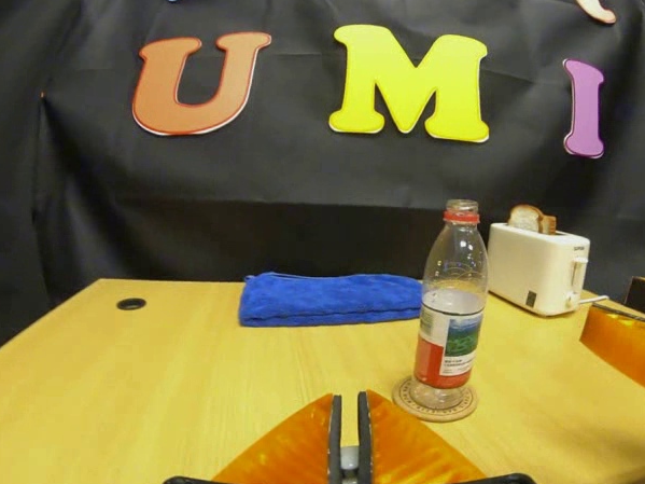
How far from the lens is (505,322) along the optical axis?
0.47 meters

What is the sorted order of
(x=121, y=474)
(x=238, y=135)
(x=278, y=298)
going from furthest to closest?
(x=238, y=135), (x=278, y=298), (x=121, y=474)

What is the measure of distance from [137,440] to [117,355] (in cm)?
16.9

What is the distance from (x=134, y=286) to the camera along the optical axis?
0.61 metres

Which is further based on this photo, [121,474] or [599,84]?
[599,84]

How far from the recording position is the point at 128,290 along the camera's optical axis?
0.58 meters

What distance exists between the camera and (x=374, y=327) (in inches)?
18.84

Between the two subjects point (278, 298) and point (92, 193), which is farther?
point (92, 193)

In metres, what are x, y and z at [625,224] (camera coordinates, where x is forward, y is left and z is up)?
(0.624, -0.761, 0.059)

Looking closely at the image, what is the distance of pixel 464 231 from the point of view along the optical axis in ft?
0.81

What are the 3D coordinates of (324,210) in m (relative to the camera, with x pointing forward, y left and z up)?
(0.637, -0.004, 0.066)

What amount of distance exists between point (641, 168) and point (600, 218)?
19.9 cm

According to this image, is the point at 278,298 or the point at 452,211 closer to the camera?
the point at 452,211

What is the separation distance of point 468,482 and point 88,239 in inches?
32.05

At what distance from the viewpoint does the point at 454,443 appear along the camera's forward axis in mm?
221

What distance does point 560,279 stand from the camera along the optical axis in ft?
1.51

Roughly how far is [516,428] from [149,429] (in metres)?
0.32

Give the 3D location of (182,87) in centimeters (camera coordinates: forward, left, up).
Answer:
(61.6, 29.9, 36.6)

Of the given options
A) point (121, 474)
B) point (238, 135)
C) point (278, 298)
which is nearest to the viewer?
point (121, 474)

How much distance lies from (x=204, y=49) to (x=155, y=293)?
585 millimetres

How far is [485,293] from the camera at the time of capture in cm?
25.1

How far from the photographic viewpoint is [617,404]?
0.720 ft

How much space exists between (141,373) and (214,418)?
0.12m
